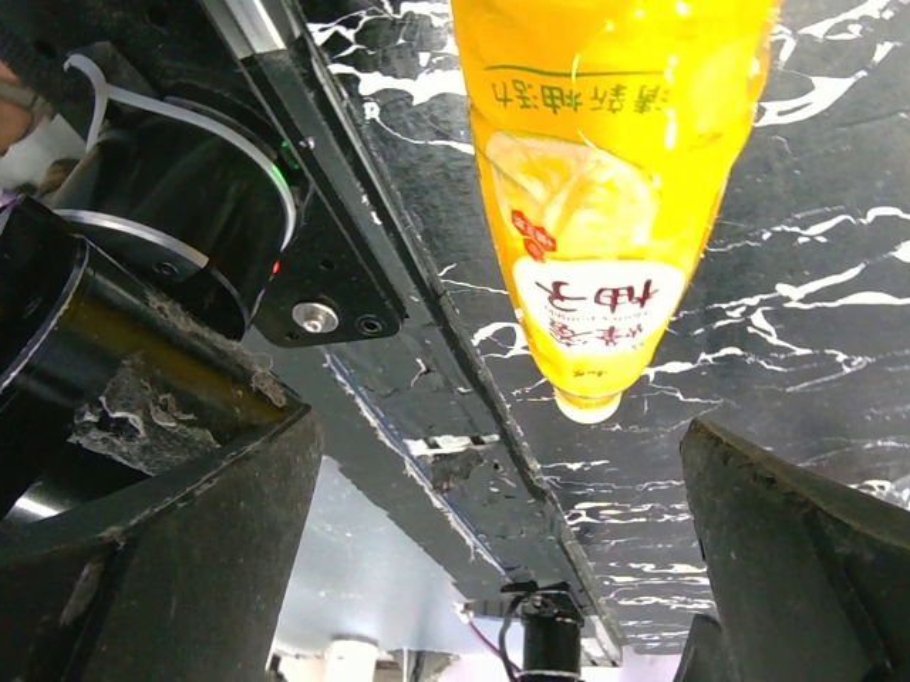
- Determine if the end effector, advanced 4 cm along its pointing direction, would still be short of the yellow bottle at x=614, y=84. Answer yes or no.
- No.
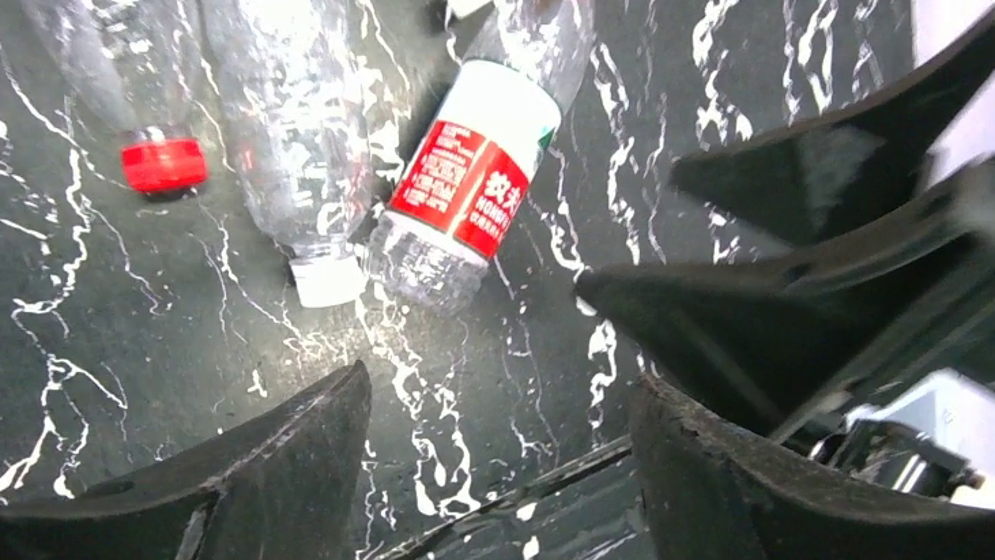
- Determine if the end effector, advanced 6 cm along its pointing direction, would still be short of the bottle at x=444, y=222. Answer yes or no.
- Yes.
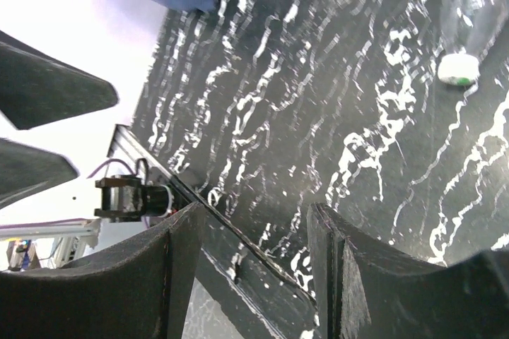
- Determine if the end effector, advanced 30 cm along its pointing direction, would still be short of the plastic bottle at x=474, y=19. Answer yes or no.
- No.
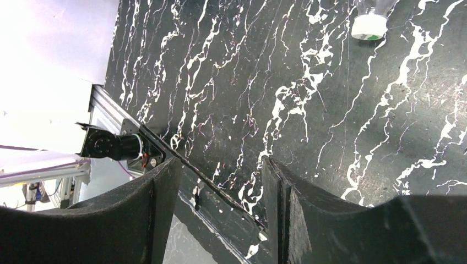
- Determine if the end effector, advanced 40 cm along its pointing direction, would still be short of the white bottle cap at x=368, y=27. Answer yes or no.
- No.
